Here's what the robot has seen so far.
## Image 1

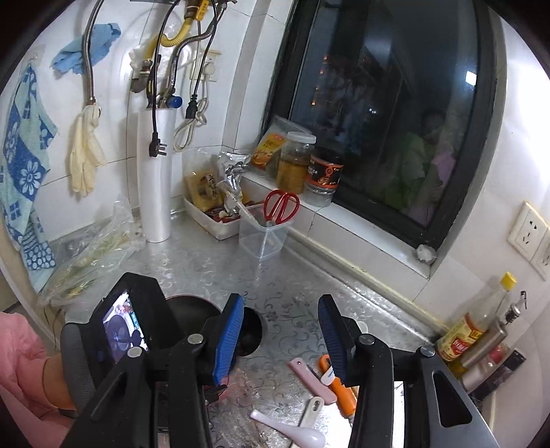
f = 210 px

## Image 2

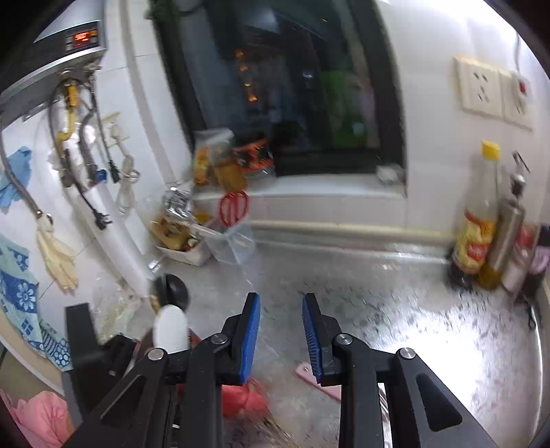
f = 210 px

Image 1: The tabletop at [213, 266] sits forty-three centimetres from the camera.
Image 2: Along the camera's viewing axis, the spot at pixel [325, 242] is forty-five centimetres out.
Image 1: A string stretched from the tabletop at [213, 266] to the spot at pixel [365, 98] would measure fifty-five centimetres.
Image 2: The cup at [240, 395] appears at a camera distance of twenty-four centimetres.
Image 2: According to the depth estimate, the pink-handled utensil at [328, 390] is twenty-two centimetres from the camera.
